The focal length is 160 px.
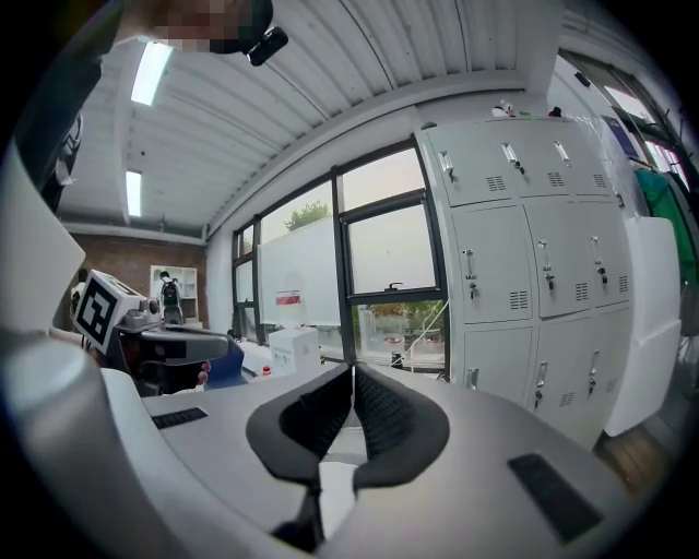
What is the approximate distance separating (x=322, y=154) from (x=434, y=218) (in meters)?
1.411

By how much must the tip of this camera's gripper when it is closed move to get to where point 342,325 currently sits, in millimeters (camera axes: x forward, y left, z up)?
(1547, 96, -420)

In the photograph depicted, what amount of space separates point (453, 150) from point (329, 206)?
1562mm

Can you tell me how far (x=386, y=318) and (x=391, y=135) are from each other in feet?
6.216

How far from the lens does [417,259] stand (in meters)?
1.376

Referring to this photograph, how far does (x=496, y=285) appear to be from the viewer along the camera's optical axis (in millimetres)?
498

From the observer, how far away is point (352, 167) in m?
1.753

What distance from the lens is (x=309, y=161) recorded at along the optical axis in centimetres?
166.6

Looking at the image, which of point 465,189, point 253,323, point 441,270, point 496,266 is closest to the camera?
point 496,266

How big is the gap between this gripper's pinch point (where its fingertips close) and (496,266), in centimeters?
67.7

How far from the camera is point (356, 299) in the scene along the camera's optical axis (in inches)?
63.98

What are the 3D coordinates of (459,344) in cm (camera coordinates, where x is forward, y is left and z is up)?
(55.7, -41.8, -25.4)

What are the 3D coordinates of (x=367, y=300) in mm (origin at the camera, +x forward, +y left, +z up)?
(1571, -145, -202)

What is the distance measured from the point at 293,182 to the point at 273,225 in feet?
2.622

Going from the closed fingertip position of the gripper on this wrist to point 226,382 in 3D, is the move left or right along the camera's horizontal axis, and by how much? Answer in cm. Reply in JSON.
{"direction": "left", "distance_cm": 111.4}

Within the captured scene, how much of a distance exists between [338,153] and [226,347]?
2097mm

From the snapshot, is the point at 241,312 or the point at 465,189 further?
the point at 241,312

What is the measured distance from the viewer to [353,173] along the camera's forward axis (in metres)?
1.789

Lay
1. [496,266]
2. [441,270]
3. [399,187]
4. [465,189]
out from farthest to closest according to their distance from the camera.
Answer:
[399,187], [441,270], [465,189], [496,266]

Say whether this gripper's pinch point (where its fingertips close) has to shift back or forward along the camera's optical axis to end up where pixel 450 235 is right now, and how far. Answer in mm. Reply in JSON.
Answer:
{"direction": "forward", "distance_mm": 481}

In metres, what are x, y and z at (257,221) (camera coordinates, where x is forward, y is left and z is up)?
(2.657, 1.725, 1.066)

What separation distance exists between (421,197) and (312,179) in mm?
1483

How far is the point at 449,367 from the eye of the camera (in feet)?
3.742

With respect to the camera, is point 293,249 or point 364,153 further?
point 293,249

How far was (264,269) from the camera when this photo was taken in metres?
2.458

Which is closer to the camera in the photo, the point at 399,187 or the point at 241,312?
the point at 399,187

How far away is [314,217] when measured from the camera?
6.648ft
